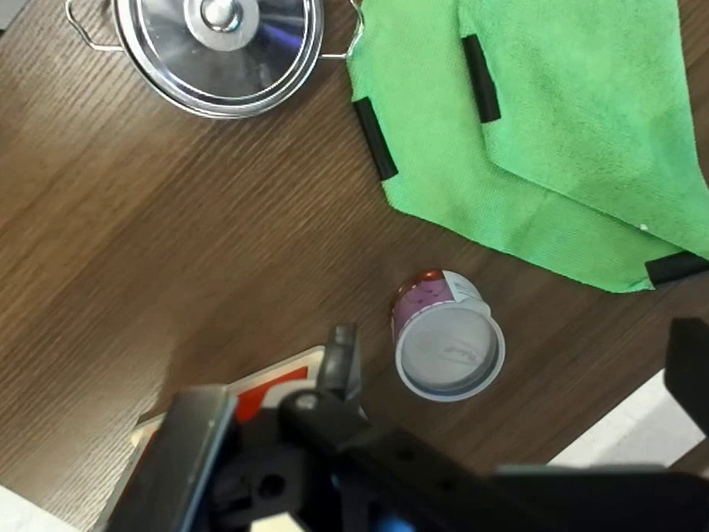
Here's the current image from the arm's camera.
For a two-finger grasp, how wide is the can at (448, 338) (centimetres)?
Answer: It measures about 6.3 centimetres.
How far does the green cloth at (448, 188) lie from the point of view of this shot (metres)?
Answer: The camera is 0.352 metres from the green cloth at (448, 188).
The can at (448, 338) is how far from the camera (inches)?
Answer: Roughly 13.3 inches from the viewpoint.
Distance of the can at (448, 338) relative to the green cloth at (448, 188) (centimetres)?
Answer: 9.2 centimetres or so.
